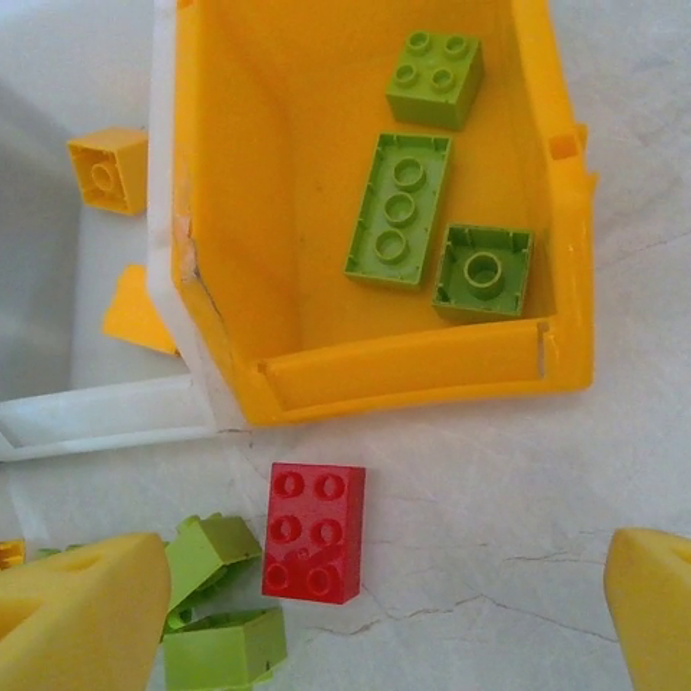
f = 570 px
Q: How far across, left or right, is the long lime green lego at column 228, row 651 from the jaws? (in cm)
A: Just about 5.2cm to the left.
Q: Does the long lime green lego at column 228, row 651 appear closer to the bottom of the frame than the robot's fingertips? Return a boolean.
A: True.
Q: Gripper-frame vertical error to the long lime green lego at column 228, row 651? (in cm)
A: Move the gripper 10.5cm down.
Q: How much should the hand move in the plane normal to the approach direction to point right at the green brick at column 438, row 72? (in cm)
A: The gripper should go 2.2cm to the right and 7.2cm up.
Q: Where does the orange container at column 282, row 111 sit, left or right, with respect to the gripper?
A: Confirmed: left.
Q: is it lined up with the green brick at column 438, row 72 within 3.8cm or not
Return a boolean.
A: false
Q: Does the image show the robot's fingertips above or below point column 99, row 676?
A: In the image, the robot's fingertips are above point column 99, row 676.
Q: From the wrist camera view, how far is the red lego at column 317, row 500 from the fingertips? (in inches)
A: Estimated at 4.6in.
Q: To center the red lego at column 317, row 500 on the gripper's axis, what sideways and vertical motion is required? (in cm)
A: The alignment correction needed for the red lego at column 317, row 500 in the gripper's frame is 2.3cm to the left and 6.8cm down.
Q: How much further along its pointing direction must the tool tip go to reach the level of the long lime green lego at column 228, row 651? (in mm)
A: Still 58mm.
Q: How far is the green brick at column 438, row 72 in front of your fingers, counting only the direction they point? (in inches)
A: Roughly 7.2in ahead of the tips.
